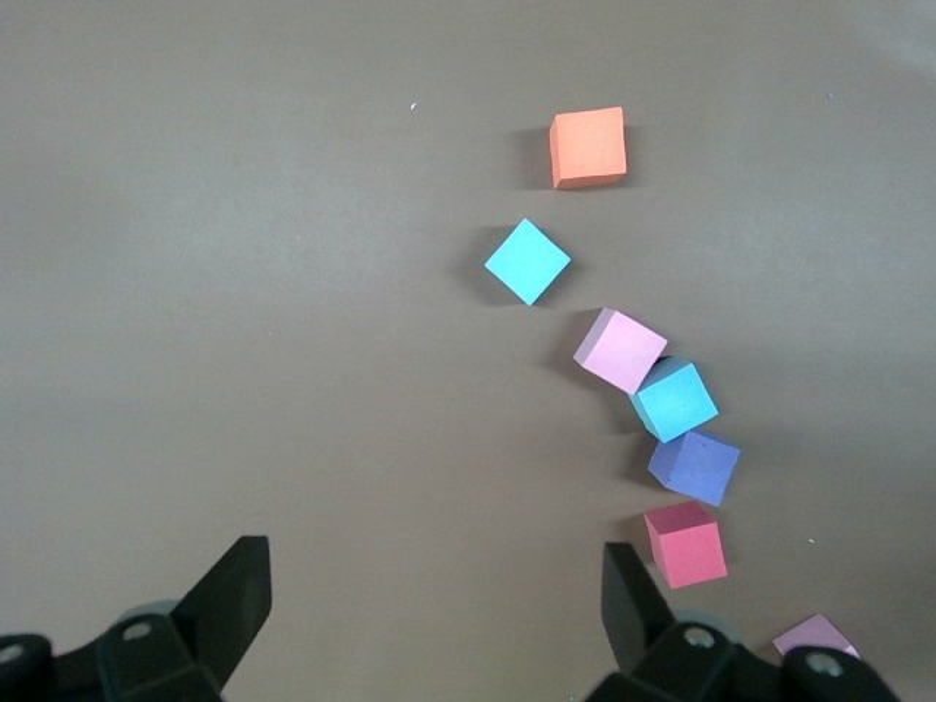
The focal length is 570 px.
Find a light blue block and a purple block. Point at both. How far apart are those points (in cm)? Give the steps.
Light blue block: at (528, 262), depth ~ 53.7 cm
Purple block: at (696, 461), depth ~ 56.0 cm
Gap in the image plane ~ 25.7 cm
Depth gap = 56.0 - 53.7 = 2.3 cm
Straight-line distance = sqrt(gap in the image plane**2 + depth gap**2) = sqrt(25.7**2 + 2.3**2) = 25.8 cm
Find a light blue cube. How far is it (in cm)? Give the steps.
Location: (670, 401)
Edges: (639, 415), (700, 381)
Span in pixels = sqrt((700 - 639)**2 + (415 - 381)**2) = 70 px
Physical span ~ 6.7 cm
Distance = focal length * physical span / span in pixels = 570 * 6.7 / 70 = 54.6 cm
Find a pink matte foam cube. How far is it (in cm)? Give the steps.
Location: (683, 530)
Edges: (676, 504), (696, 582)
Span in pixels = sqrt((696 - 676)**2 + (582 - 504)**2) = 81 px
Physical span ~ 8.1 cm
Distance = focal length * physical span / span in pixels = 570 * 8.1 / 81 = 57.0 cm
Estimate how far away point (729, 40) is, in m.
0.57
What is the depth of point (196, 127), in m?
0.59
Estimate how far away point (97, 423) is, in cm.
62.8
